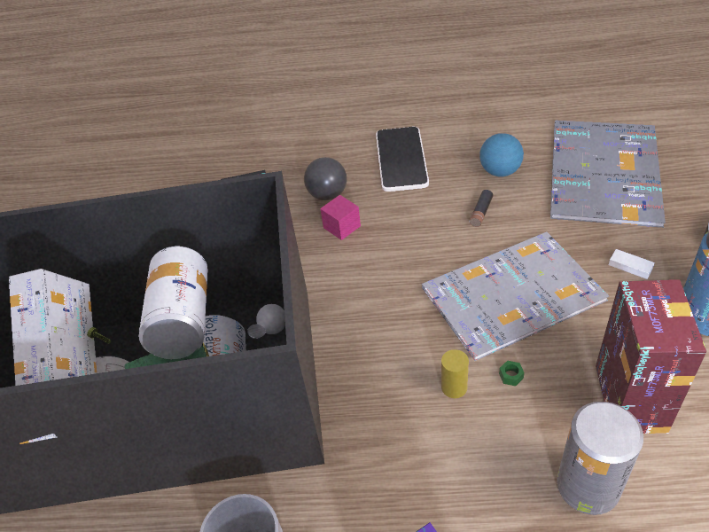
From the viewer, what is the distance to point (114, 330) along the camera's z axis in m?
0.966

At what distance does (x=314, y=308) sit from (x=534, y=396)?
31.2cm

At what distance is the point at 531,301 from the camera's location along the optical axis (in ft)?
3.047

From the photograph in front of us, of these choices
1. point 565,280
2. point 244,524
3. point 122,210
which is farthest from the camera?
point 565,280

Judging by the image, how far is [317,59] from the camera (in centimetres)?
139.6

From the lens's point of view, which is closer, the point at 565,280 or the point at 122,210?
the point at 122,210

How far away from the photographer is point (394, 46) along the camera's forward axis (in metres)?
1.404

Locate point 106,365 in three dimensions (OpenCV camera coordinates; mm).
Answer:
(-296, 119, 845)

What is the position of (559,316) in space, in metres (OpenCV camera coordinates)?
(0.263, 0.064, 0.908)

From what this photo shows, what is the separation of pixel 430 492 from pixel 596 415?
20.4 cm

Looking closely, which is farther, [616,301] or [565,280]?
[565,280]

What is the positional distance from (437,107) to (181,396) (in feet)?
2.525

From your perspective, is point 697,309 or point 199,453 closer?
point 199,453

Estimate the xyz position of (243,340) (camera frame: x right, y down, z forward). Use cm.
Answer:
(-13.8, 9.3, 87.6)

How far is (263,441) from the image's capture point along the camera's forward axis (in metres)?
0.755

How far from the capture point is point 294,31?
1479 mm

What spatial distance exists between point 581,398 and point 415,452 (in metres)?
0.209

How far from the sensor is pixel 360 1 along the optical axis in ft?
5.062

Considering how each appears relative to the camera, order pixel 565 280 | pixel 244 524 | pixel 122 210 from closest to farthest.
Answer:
pixel 244 524 < pixel 122 210 < pixel 565 280

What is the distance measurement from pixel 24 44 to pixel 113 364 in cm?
101.5

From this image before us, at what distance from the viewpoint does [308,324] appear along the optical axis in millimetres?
903

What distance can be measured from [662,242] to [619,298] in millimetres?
293

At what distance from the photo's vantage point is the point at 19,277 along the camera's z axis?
74.0cm
